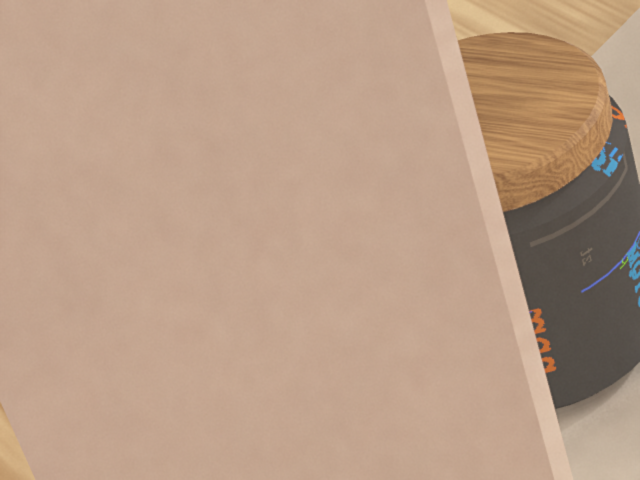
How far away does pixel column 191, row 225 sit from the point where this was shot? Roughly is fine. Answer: About 64cm.
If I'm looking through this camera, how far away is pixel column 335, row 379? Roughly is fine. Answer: About 64cm.
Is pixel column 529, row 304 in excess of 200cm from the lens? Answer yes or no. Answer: No.
